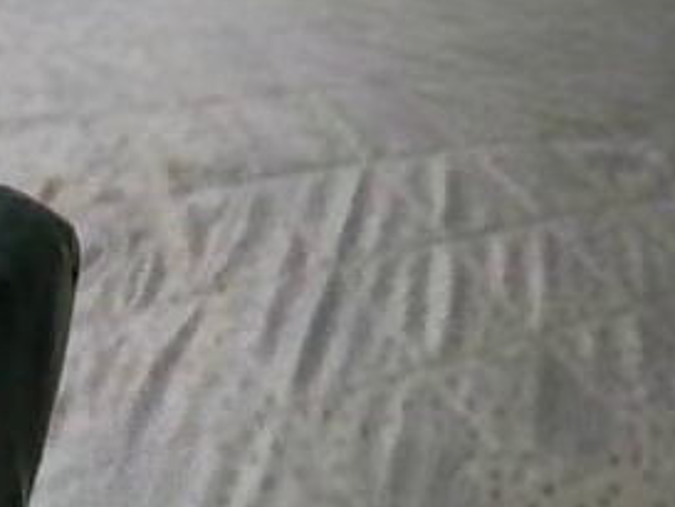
camera-to-spot at pixel (255,493) distance:
20.5 inches.
depth to the spot at pixel (597,466):
23.5 inches.
Euclidean distance the spot at pixel (382,446) to the spot at pixel (597,466):
5.2 inches.
